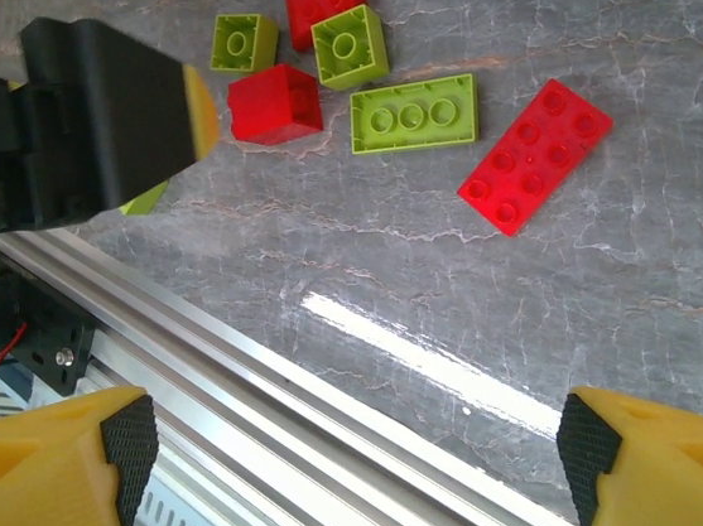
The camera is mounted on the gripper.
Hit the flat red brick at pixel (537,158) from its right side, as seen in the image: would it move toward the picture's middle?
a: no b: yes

b

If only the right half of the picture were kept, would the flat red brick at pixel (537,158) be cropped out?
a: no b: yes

a

